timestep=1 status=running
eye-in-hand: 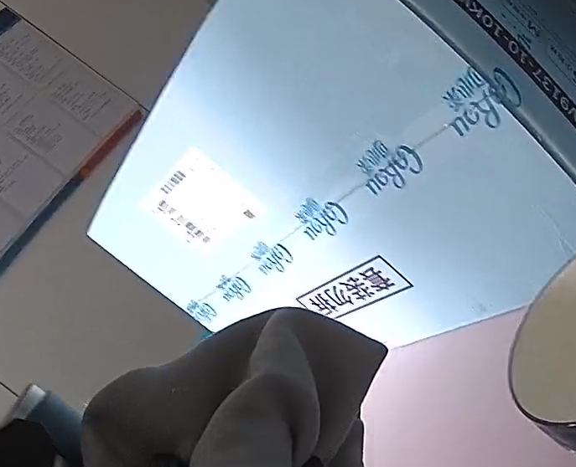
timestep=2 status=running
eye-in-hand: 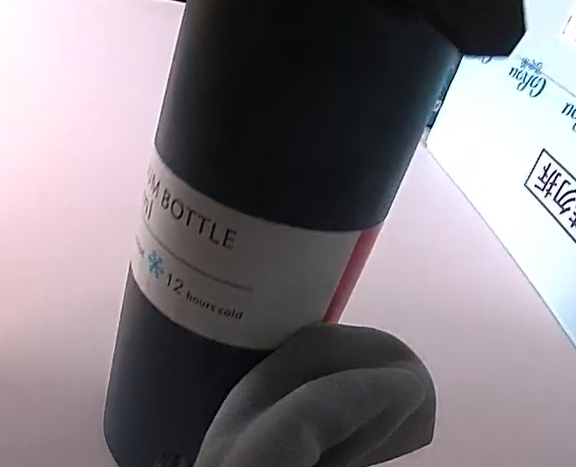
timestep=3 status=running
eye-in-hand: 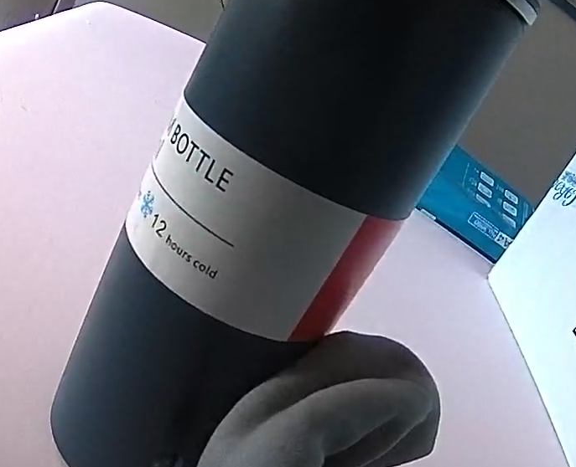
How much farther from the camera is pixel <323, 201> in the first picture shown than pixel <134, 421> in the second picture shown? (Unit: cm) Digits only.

25.3

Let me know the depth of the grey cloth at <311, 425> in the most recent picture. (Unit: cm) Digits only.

12.4

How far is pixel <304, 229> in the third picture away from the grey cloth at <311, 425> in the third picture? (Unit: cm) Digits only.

4.0

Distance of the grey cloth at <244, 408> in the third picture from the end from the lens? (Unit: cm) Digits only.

11.9

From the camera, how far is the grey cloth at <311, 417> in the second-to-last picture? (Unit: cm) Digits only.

12.0

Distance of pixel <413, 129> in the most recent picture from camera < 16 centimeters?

yes

